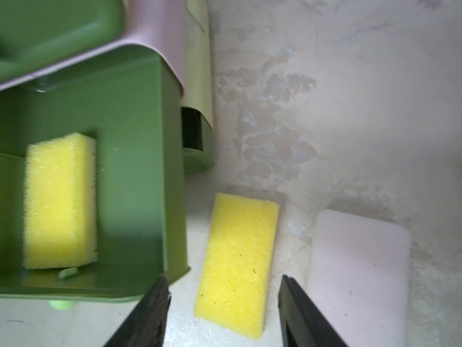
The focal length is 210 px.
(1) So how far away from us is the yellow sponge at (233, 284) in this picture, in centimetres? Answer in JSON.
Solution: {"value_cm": 20.9}
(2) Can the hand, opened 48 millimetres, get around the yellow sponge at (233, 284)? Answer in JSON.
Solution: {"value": false}
